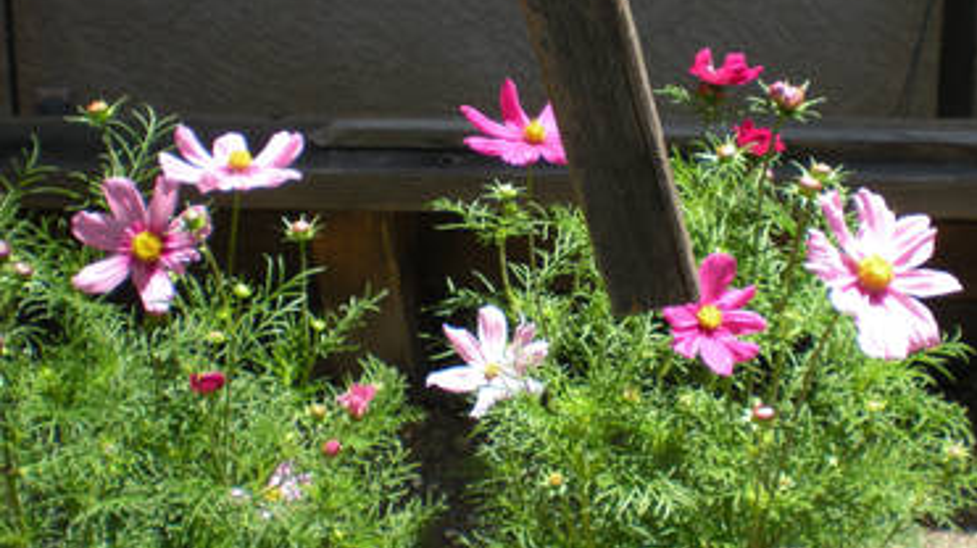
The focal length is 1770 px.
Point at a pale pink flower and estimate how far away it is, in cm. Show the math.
Location: (880, 275)
Edges: (838, 193), (917, 349)
Span in pixels = sqrt((917 - 838)^2 + (349 - 193)^2) = 175 px
Physical span ≈ 7.2 cm
Distance = focal length * physical span / span in pixels = 1770 * 7.2 / 175 = 72.8 cm
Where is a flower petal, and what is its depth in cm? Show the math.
Location: (925, 283)
Edges: (894, 280), (959, 285)
Span in pixels = sqrt((959 - 894)^2 + (285 - 280)^2) = 65 px
Physical span ≈ 2.8 cm
Distance = focal length * physical span / span in pixels = 1770 * 2.8 / 65 = 76.2 cm
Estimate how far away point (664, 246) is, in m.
0.746
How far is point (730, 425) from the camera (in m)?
0.827
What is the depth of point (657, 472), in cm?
80.8
